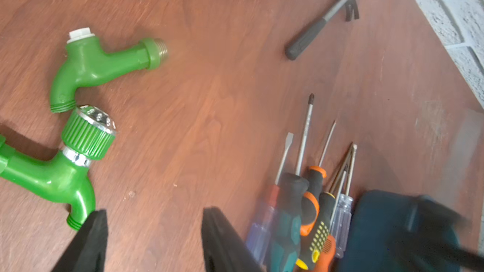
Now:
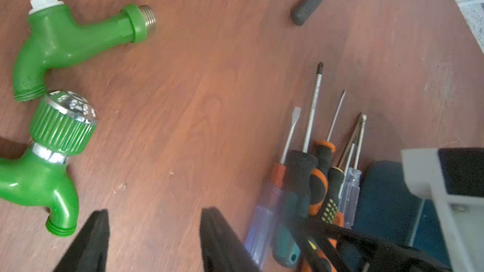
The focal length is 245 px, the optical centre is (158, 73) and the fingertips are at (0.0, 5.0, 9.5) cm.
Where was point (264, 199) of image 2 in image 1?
[259, 216]
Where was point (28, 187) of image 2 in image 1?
[57, 185]
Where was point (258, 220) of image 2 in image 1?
[253, 236]
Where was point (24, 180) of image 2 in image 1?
[54, 179]
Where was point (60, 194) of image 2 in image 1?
[81, 194]
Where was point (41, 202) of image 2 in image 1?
[65, 199]
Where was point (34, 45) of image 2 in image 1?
[70, 68]
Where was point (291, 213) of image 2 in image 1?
[284, 232]
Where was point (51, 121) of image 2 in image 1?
[80, 130]
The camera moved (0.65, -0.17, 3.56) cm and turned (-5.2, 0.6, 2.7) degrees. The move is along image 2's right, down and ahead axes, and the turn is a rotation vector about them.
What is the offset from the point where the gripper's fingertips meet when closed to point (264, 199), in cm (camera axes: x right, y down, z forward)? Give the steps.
In image 1: (259, 216)
Lens distortion: small
With the camera's turn undone = (259, 216) rotated by (5.2, -0.6, -2.7) degrees = (257, 183)
Parallax in y = 183 − 199 = -16 px
Pixels from centre = 183 − 73 = 110 px
Depth = (focal length × move down − pixels from centre × move ahead) / parallax = (245 × (-0.17) − 110 × 3.56) / (-16) = (-41.65 − 391.6) / (-16) = -433.25 / (-16) = 27.1 cm
Right of the camera ≈ 11.7 cm
Down from the camera ≈ 13.0 cm
Offset = (right, down, depth) − fingertips = (11.7, 13.0, 27.1) − (0.0, 5.0, 9.5) = (11.7, 8.0, 17.6) cm
Between the fingers? no
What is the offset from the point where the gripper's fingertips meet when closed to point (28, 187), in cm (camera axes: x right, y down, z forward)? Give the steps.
In image 1: (57, 185)
Lens distortion: small
With the camera's turn undone = (57, 185) rotated by (5.2, -0.6, -2.7) degrees = (62, 164)
Parallax in x = 62 − 28 = 34 px
Pixels from centre = 62 − 158 = -96 px
Depth = (focal length × move right − pixels from centre × move ahead) / parallax = (245 × 0.65 − (-96) × 3.56) / 34 = (159.25 − (-341.76)) / 34 = 501.01 / 34 = 14.7 cm
Right of the camera ≈ -7.8 cm
Down from the camera ≈ 6.4 cm
Offset = (right, down, depth) − fingertips = (-7.8, 6.4, 14.7) − (0.0, 5.0, 9.5) = (-7.8, 1.4, 5.2) cm
Between the fingers? no
